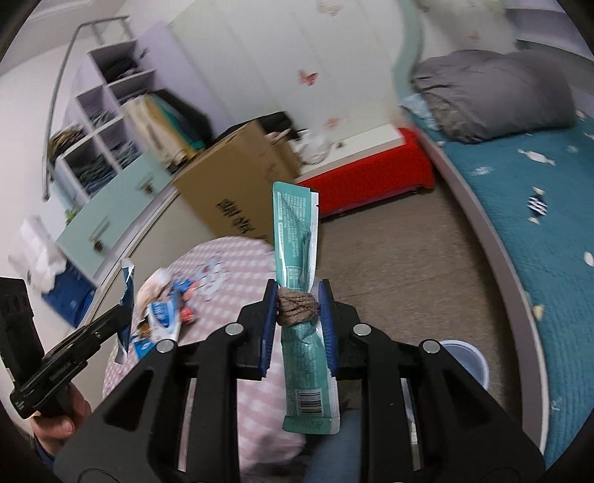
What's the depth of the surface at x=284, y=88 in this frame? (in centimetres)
128.1
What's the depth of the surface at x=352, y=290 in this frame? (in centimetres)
106.3
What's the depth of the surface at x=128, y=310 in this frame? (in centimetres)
15.3
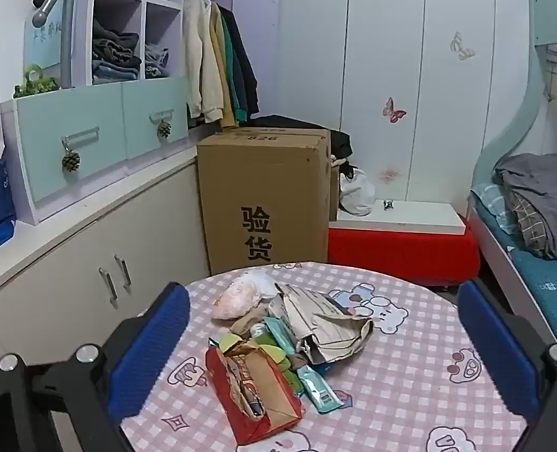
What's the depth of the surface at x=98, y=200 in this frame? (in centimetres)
76.7
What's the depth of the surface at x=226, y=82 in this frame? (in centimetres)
121.2
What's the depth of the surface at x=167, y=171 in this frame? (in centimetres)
99.0
